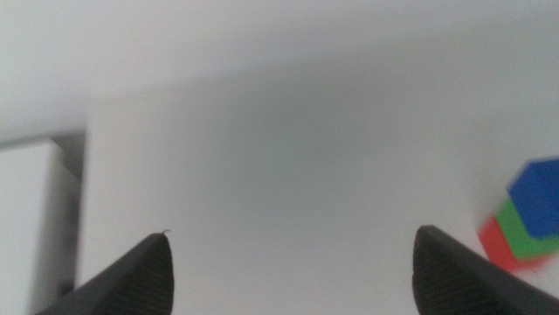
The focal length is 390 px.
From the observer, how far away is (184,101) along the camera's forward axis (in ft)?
2.030

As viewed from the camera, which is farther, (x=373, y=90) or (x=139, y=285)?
(x=373, y=90)

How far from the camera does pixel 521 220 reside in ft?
1.226

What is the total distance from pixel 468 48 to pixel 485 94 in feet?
0.302

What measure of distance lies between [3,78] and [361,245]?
53.9 cm

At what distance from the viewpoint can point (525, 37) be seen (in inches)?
24.26

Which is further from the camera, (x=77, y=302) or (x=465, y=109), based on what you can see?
(x=465, y=109)

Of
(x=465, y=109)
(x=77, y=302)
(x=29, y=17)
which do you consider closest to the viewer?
(x=77, y=302)

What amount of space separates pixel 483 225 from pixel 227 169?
0.326 metres

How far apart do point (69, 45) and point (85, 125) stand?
0.170 meters

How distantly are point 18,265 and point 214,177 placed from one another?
0.266m

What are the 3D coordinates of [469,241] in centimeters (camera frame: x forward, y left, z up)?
(45.9, -22.0, -9.6)

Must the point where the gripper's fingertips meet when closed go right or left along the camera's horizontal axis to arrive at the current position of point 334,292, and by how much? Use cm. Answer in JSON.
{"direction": "right", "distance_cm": 5.7}

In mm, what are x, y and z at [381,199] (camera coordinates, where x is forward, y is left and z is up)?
(497, -128, -53)

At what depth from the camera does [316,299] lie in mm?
441

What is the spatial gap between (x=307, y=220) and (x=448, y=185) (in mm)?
182

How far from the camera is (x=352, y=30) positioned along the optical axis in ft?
1.931

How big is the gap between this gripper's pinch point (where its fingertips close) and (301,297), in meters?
0.349

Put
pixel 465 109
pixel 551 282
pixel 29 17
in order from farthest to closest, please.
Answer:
pixel 465 109 > pixel 29 17 > pixel 551 282

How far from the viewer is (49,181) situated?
1.850ft

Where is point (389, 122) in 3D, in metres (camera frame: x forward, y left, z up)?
(0.560, -0.155, 0.050)

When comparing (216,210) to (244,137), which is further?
(244,137)

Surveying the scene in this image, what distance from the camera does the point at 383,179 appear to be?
1.679 ft

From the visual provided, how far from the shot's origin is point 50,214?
539 millimetres

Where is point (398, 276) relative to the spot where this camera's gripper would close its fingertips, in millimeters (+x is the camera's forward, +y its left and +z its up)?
(327, -130, -102)

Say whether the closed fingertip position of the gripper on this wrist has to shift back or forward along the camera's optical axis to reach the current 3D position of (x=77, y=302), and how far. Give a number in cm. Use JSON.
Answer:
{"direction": "back", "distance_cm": 3.9}

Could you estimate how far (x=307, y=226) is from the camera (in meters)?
0.488
